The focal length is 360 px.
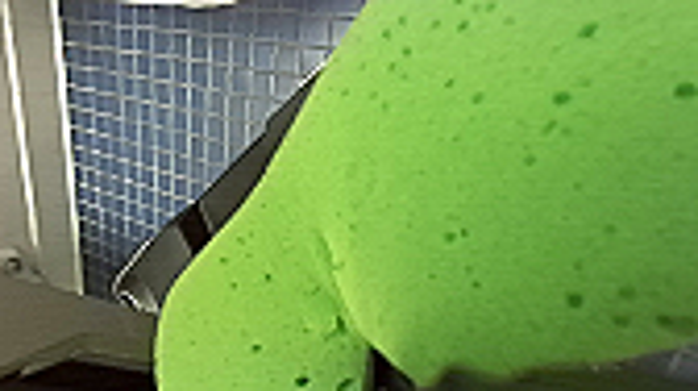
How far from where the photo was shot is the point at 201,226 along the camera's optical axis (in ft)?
1.72

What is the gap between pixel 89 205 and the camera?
1002 millimetres

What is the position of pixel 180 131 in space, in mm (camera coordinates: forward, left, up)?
(808, 353, 151)

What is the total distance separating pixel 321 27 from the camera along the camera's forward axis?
24.87 inches

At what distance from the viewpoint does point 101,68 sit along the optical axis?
862mm

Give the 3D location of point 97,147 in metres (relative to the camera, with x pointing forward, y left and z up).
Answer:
(0.930, 0.622, 0.132)

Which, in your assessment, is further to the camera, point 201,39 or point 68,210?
point 68,210

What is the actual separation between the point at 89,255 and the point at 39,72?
0.51 metres

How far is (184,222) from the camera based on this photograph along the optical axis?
20.07 inches

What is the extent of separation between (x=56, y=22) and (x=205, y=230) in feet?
2.54

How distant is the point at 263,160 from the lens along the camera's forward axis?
448 mm

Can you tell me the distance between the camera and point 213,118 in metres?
0.77

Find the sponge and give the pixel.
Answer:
(488, 189)

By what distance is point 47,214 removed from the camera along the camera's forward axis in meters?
0.96

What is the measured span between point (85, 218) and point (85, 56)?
1.446ft

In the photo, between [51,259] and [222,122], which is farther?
[51,259]

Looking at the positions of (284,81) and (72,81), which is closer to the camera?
(284,81)

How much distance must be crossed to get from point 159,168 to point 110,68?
263 millimetres
